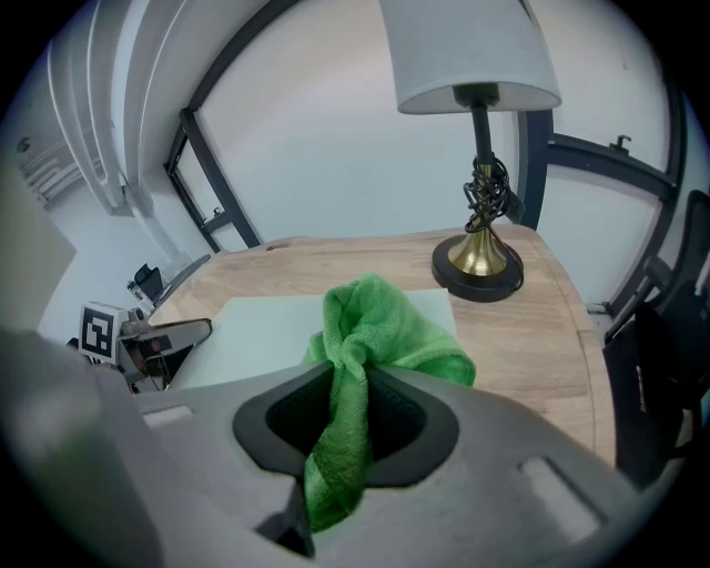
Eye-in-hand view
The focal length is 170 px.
Where in the image can you see the cloth? Don't guess: give N/A if it isn't shown. (372, 323)
